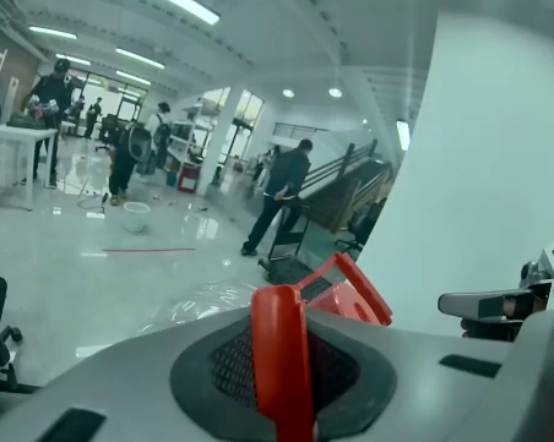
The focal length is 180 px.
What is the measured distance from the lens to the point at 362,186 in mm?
4126

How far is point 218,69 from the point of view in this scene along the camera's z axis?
10.999 ft

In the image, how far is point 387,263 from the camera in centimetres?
79.6

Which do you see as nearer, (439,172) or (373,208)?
(439,172)

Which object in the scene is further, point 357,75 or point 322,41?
point 357,75

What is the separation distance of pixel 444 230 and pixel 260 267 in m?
1.805

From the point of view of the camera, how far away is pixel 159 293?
47.98 inches

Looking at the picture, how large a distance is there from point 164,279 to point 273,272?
3.271 ft

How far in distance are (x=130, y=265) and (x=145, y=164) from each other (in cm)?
264.3

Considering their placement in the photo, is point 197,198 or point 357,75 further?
point 197,198

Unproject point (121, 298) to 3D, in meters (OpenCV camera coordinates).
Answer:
(-1.052, 0.543, 1.008)

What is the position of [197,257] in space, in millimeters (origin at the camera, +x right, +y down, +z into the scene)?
(-813, 386, 1826)

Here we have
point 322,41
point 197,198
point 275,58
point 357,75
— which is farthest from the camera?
point 197,198

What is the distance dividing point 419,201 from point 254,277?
162.6cm

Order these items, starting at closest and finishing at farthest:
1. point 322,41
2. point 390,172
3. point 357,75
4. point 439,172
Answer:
point 439,172
point 322,41
point 357,75
point 390,172

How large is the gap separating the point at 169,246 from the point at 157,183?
2.402 m

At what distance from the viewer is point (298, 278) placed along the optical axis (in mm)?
1894

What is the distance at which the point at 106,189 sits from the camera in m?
2.193

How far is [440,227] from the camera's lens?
2.136 feet

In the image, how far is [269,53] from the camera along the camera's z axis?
93.43 inches

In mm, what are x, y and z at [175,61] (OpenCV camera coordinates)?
(-2361, -3727, 3183)

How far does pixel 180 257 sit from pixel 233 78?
12.362 ft

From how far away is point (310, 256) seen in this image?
7.280 ft
